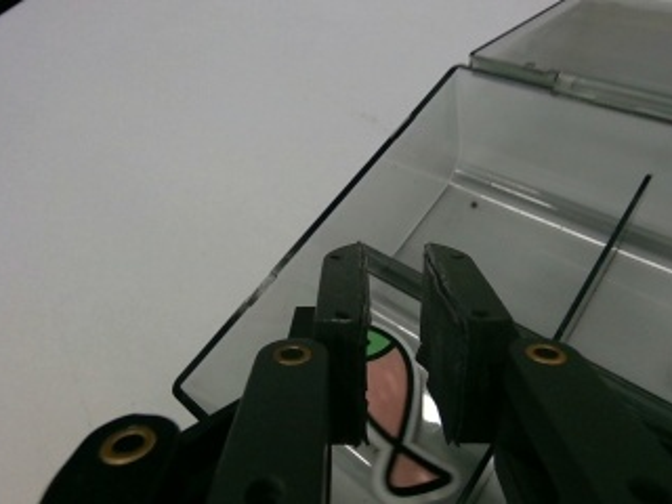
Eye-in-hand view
<question>Less than 3.8in between the lens and the thin divider at pixel x=603, y=259? Write 1 for yes and 0 for no.</question>
<answer>0</answer>
<question>Less than 3in between the lens and the white-edged sticker at pixel x=393, y=389? Write 1 for yes and 0 for no.</question>
<answer>0</answer>
<question>Less than 3in between the lens and the point at x=13, y=481? Write 1 for yes and 0 for no.</question>
<answer>0</answer>
<question>Less than 8in between the lens and the point at x=236, y=68? Write 1 for yes and 0 for no.</question>
<answer>0</answer>
<question>Less than 10in between the lens and the point at x=479, y=110? Write 1 for yes and 0 for no.</question>
<answer>1</answer>
